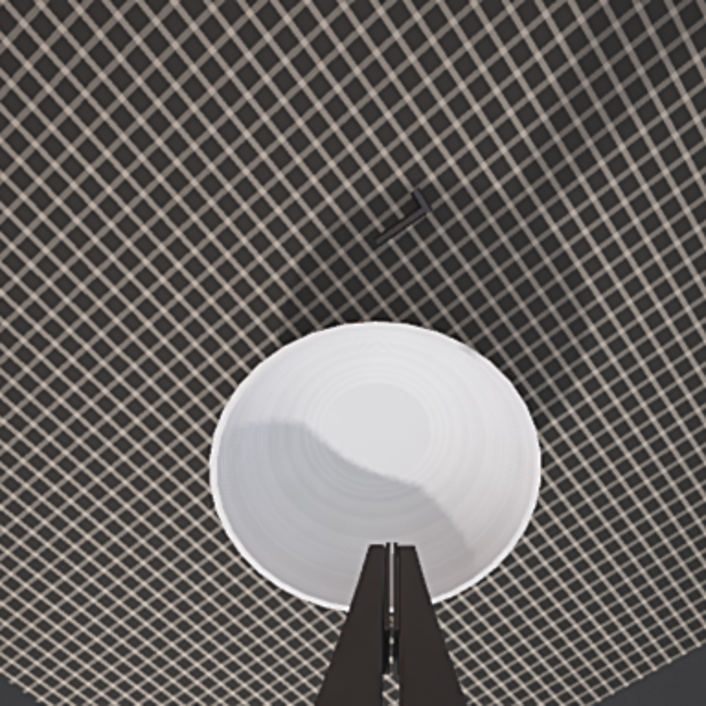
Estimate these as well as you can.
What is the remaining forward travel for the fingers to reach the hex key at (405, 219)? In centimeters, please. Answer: Approx. 10.7 centimeters.
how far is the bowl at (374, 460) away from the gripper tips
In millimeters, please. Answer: 112 millimeters away.
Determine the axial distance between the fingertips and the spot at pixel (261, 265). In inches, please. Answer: 4.3 inches forward.
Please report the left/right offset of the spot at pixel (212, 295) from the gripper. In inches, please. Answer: About 3.8 inches to the left.
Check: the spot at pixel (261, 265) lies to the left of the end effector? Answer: yes
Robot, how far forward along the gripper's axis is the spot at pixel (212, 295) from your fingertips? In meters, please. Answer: Around 0.109 meters forward.
